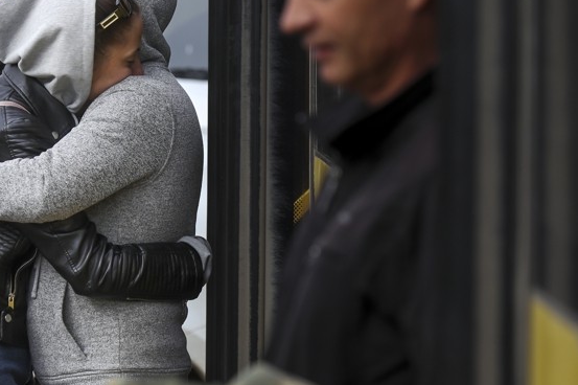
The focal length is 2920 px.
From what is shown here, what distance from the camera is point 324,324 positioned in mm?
3194

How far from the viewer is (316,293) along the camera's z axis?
3.22 meters

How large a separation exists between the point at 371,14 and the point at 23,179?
8.91 feet

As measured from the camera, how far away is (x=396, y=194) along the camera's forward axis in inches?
126

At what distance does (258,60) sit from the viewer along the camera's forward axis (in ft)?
21.6

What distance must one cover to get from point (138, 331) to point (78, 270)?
251mm

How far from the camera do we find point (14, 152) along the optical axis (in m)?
6.14

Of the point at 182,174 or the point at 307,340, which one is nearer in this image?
the point at 307,340

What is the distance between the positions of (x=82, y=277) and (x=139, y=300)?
213mm

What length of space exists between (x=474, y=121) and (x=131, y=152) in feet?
10.4

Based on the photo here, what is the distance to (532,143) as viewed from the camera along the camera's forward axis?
293 centimetres

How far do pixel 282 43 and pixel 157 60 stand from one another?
0.29 metres

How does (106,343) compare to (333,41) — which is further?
(106,343)

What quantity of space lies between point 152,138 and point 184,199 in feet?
1.00

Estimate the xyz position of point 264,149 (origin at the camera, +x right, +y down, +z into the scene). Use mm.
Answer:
(-54, -98, 6612)

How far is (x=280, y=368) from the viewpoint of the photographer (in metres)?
3.31

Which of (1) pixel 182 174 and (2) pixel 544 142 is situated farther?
(1) pixel 182 174

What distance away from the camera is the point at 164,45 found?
22.0 feet

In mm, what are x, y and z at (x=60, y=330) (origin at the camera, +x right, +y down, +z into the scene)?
(-485, 291, 6173)

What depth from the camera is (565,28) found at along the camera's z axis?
293cm

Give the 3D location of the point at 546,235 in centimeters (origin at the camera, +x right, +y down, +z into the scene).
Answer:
(26, 4, 294)
